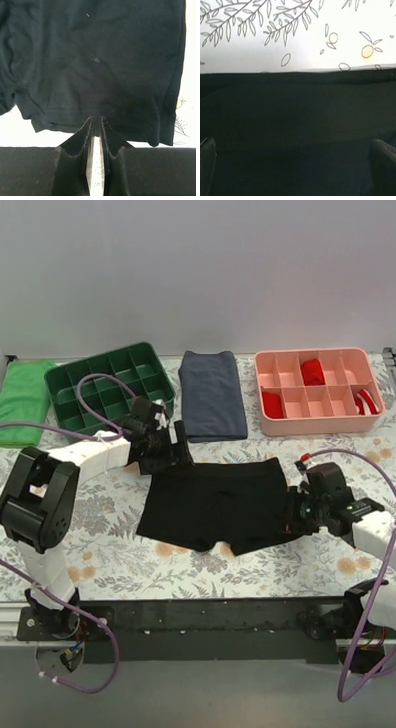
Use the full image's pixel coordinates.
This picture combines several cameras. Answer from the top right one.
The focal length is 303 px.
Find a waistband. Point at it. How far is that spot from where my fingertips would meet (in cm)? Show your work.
Where the fingertips would meet: at (291, 146), depth ≈ 14.9 cm
Waistband: at (346, 107), depth ≈ 18.2 cm
Forward = object depth - fingertip depth = 18.2 - 14.9 = 3.3 cm
Right of the fingertips ≈ 3.3 cm
Down from the fingertips ≈ -1.9 cm
Distance = sqrt(forward^2 + right^2 + down^2) = sqrt(3.3^2 + 3.3^2 + (-1.9)^2) = 5.0 cm
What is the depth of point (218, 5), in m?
0.134
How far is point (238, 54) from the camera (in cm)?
14.6
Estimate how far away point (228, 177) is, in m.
0.166
